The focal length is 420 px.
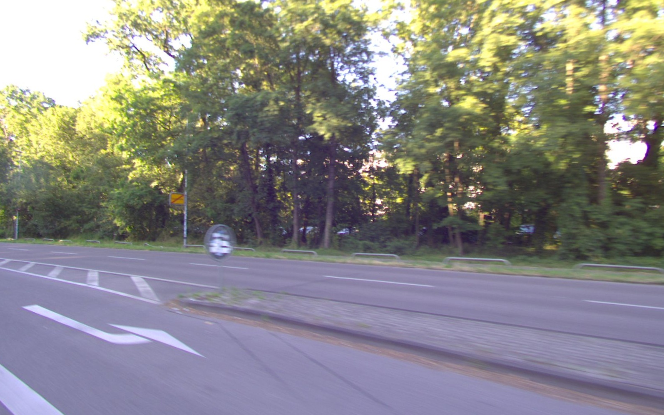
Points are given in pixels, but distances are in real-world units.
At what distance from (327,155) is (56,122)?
37.6m

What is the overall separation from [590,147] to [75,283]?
16334 millimetres

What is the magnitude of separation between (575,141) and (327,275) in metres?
8.25

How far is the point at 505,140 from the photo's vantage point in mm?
16481

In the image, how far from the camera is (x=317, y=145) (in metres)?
20.6

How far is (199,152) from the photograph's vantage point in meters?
20.2

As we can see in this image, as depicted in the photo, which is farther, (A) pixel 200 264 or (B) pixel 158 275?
(A) pixel 200 264

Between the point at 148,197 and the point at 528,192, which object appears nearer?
the point at 528,192

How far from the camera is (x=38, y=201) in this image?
35657 mm

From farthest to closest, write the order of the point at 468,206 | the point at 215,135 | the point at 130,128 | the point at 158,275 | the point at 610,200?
the point at 130,128
the point at 215,135
the point at 468,206
the point at 610,200
the point at 158,275

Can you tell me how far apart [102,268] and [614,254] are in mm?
17387

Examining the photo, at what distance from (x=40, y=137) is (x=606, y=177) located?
171ft

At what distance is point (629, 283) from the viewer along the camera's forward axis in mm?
9754

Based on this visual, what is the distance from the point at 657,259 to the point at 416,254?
8.55 m

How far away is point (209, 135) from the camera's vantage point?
24.1 meters

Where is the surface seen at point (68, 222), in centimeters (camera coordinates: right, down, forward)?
(-2413, 136, 3711)

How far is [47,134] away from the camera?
46.7 metres

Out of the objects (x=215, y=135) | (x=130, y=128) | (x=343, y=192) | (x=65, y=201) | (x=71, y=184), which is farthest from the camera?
(x=71, y=184)

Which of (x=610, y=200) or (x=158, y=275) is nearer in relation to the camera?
(x=158, y=275)

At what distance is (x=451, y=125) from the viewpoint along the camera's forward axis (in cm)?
1625

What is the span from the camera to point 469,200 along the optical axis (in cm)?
1680

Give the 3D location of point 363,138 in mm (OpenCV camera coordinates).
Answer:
(1686, -3694, 22989)

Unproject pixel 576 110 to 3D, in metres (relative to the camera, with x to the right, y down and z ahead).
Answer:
(8.14, -3.14, 14.26)
